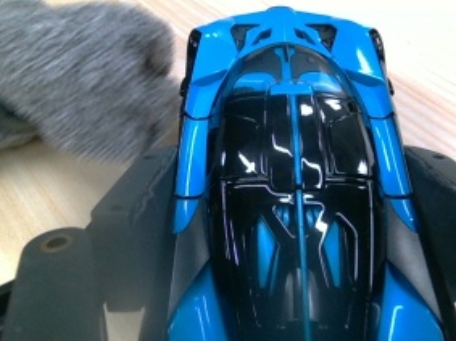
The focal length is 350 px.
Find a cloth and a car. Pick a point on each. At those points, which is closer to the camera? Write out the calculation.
Cloth: at (44, 100), depth ≈ 12.6 cm
Car: at (290, 179), depth ≈ 7.3 cm
Depths: 7.3 < 12.6
Closer: car
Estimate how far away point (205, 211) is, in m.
0.07
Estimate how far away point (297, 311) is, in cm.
6.5
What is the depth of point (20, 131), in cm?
15.1
